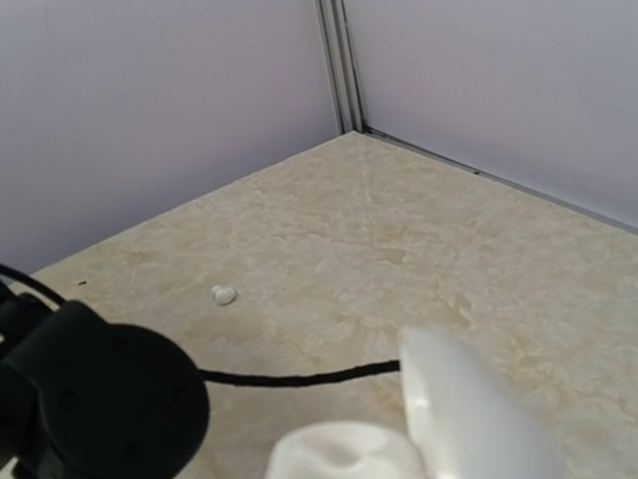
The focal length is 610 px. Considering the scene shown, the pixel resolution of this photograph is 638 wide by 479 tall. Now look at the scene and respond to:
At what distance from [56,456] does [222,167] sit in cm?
77.4

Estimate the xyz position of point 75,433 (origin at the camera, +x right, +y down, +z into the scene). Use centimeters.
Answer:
(-7.5, 6.0, 17.7)

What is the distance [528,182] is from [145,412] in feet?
2.158

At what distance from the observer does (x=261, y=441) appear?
457 mm

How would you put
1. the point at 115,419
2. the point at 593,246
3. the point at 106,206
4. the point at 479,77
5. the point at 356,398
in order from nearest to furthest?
the point at 115,419
the point at 356,398
the point at 593,246
the point at 479,77
the point at 106,206

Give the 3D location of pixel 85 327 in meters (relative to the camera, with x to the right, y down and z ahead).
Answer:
(-0.080, 0.030, 0.200)

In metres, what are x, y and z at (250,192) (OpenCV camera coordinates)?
(-0.096, -0.065, 0.844)

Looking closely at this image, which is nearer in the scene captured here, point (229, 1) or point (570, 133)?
point (570, 133)

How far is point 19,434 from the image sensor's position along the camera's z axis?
215mm

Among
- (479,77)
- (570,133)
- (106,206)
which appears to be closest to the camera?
(570,133)

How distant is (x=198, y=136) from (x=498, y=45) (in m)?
0.444

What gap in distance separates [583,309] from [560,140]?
247 millimetres

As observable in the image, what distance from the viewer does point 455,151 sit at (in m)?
0.849

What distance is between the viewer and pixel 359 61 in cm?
96.0

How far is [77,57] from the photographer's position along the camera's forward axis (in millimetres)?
750

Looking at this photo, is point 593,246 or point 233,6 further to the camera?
point 233,6

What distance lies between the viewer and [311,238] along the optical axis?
0.708 m

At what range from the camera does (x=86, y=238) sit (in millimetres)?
839

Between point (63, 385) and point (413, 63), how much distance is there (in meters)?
0.755

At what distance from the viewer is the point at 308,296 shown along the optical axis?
2.001 ft

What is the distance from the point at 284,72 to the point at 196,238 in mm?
327

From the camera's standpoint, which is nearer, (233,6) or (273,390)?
(273,390)

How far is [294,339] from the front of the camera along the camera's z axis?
1.820 feet
